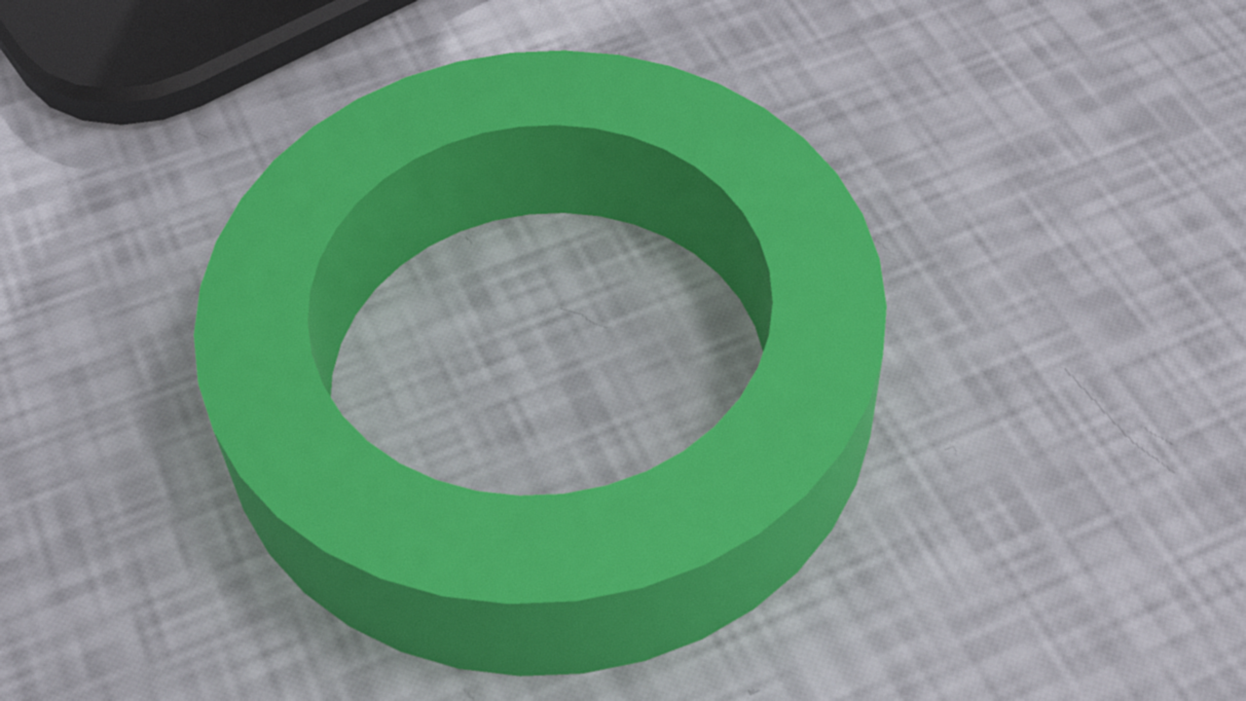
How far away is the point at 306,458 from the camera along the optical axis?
0.280 m

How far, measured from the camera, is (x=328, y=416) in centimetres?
28.5

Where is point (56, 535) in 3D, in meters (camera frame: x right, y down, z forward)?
(-0.094, 0.031, 0.301)

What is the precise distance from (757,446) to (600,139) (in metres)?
0.071

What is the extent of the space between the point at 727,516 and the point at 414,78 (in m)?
0.106

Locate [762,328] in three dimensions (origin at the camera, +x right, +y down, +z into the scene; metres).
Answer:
(0.024, -0.004, 0.315)

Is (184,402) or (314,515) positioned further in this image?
(184,402)

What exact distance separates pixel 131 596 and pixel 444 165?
0.091 metres

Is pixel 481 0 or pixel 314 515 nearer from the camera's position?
pixel 314 515

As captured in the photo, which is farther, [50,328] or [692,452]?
[50,328]

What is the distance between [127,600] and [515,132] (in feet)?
0.339

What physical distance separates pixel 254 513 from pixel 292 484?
13mm

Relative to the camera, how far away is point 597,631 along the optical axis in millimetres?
274

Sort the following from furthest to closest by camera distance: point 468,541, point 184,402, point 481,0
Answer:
point 481,0
point 184,402
point 468,541

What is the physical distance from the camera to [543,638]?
0.899 ft

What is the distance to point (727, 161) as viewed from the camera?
1.030 ft

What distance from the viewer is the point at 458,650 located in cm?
28.0

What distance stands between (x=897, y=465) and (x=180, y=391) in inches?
4.90

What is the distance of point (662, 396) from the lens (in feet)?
1.032

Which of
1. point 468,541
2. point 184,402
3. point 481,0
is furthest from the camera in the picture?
point 481,0

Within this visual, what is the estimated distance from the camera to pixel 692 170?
31.5cm

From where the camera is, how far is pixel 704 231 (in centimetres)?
32.5

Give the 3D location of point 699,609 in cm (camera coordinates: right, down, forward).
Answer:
(1.2, 4.0, 27.9)
